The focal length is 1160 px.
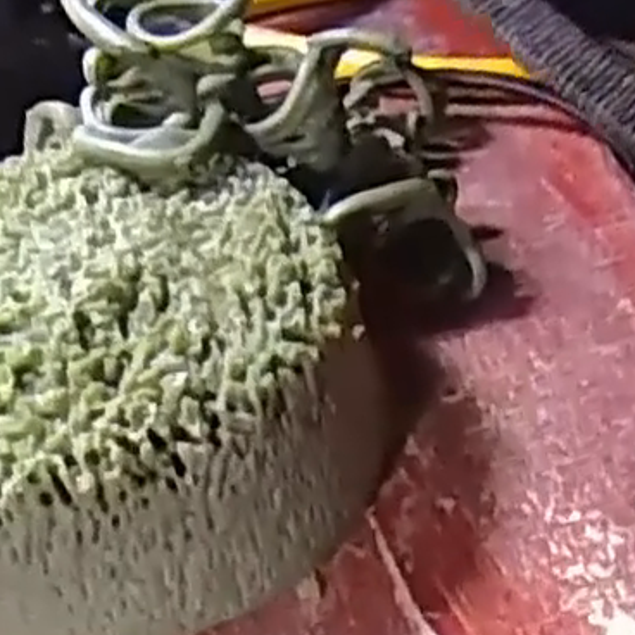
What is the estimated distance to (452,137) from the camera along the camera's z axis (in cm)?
31.7

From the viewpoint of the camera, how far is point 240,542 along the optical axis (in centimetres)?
19.9

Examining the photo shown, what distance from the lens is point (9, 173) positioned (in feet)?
0.80

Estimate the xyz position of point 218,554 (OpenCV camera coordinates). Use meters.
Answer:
(-0.017, 0.041, 0.197)

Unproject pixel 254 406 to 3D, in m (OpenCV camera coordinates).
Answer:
(-0.010, 0.015, 0.195)

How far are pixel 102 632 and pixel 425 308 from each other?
0.11m

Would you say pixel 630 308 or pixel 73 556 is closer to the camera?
pixel 73 556

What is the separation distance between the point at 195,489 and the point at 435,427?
0.07 metres

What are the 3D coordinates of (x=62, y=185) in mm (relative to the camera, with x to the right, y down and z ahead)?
(-50, -26, 240)

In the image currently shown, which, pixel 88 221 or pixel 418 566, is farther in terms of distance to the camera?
pixel 88 221

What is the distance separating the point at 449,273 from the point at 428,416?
0.04m

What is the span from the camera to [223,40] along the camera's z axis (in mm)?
250

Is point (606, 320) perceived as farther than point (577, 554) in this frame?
Yes

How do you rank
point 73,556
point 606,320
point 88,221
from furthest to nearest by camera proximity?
point 606,320, point 88,221, point 73,556

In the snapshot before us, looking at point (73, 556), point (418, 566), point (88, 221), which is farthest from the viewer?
point (88, 221)

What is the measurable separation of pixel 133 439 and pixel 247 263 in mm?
46

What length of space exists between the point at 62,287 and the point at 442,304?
90 mm

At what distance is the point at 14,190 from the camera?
0.24 meters

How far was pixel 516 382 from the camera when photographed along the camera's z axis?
246 mm

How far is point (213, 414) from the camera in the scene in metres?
0.19

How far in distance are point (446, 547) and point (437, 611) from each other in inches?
0.57

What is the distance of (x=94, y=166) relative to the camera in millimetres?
244

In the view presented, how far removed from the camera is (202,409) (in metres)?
0.19
